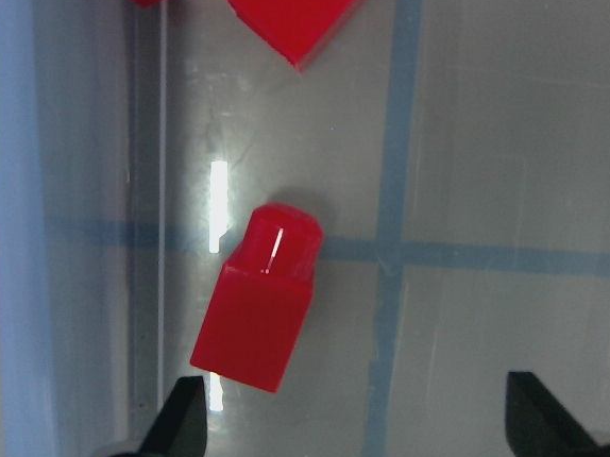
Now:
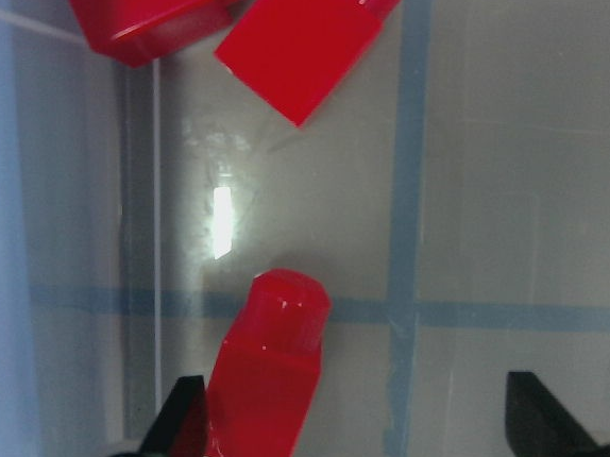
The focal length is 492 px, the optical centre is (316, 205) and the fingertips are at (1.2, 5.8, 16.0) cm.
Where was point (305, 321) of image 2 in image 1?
[299, 248]
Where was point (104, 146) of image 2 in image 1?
[114, 82]
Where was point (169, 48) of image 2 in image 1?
out of view
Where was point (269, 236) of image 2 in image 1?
[267, 174]
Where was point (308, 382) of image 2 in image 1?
[301, 304]
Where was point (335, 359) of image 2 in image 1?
[325, 293]
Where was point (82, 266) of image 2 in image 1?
[93, 198]
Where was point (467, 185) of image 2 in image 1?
[456, 132]
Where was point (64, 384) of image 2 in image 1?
[75, 309]
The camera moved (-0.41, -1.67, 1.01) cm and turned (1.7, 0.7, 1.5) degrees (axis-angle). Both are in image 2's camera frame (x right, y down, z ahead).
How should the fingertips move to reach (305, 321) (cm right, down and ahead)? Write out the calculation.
In image 1: (299, 248)
Lens distortion: small
With the camera's turn undone = (299, 248) rotated by (-1.7, -0.7, -1.5) degrees = (294, 263)
Shift in y = 263 - 321 = -58 px
Pixels from centre = 263 - 205 = 58 px
Depth = (focal length × move down - pixels from centre × move ahead) / shift = (492 × (-1.67) - 58 × 1.01) / (-58) = (-821.64 - 58.58) / (-58) = -880.22 / (-58) = 15.2 cm
Right of the camera = (x - centre x) × depth / focal length = (305 - 316) × 15.2 / 492 = -0.3 cm
Down from the camera = (y - centre y) × depth / focal length = (321 - 205) × 15.2 / 492 = 3.6 cm
From the fingertips = (right, down, depth) - fingertips = (-0.3, 3.6, 15.2) - (1.2, 5.8, 16.0) = (-1.5, -2.2, -0.8) cm
Would closing now pinch that exact spot? no
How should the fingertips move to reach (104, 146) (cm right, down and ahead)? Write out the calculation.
In image 1: (114, 82)
Lens distortion: small
With the camera's turn undone = (114, 82) rotated by (-1.7, -0.7, -1.5) degrees = (105, 102)
Shift in y = 102 - 146 = -44 px
Pixels from centre = 102 - 205 = -103 px
Depth = (focal length × move down - pixels from centre × move ahead) / shift = (492 × (-1.67) - (-103) × 1.01) / (-44) = (-821.64 - (-104.03)) / (-44) = -717.61 / (-44) = 16.3 cm
Right of the camera = (x - centre x) × depth / focal length = (104 - 316) × 16.3 / 492 = -7.0 cm
Down from the camera = (y - centre y) × depth / focal length = (146 - 205) × 16.3 / 492 = -2.0 cm
From the fingertips = (right, down, depth) - fingertips = (-7.0, -2.0, 16.3) - (1.2, 5.8, 16.0) = (-8.2, -7.8, 0.3) cm
Would closing now pinch that exact spot? no
